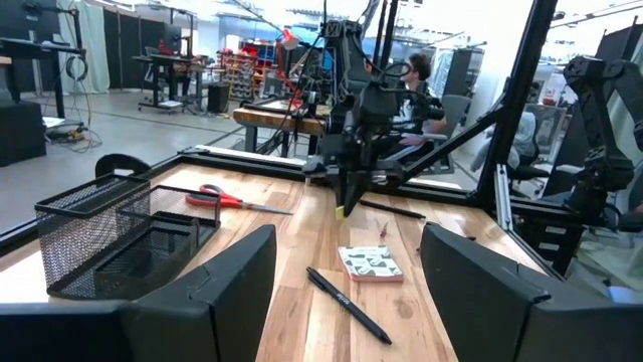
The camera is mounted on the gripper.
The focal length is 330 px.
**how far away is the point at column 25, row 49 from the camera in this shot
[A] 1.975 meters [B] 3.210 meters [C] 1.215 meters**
B

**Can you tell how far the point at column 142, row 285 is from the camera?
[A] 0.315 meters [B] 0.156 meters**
A

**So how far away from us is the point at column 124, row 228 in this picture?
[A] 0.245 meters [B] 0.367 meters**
B

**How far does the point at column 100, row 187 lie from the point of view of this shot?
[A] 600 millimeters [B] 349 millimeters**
B

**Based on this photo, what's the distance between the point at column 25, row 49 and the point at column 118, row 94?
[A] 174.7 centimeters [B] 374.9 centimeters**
A

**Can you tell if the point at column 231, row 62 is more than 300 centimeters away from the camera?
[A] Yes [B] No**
A

